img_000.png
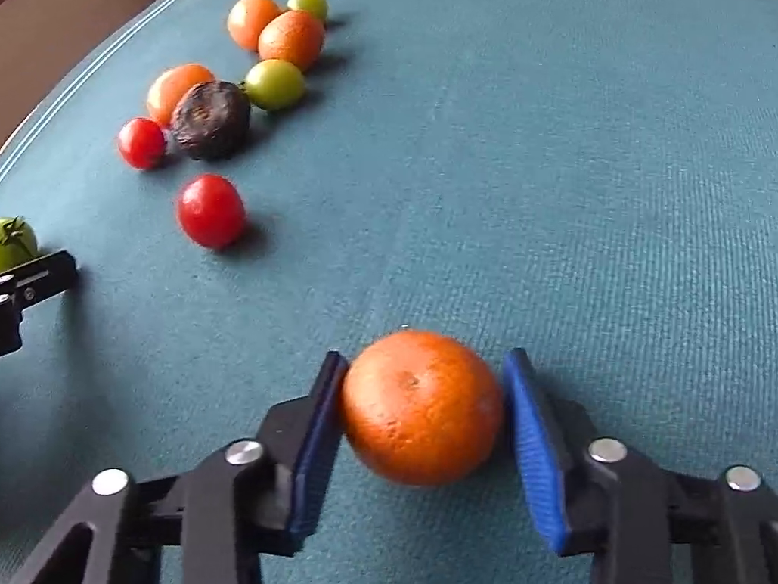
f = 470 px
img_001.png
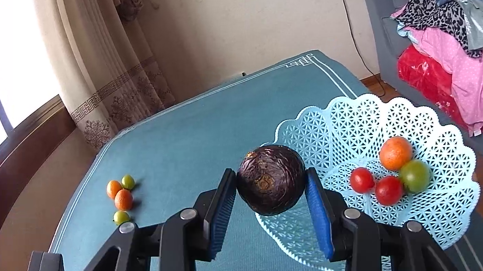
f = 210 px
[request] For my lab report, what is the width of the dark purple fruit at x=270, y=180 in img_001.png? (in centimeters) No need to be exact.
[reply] Just about 4 cm.
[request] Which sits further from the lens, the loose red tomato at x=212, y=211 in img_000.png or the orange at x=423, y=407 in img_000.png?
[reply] The loose red tomato is more distant.
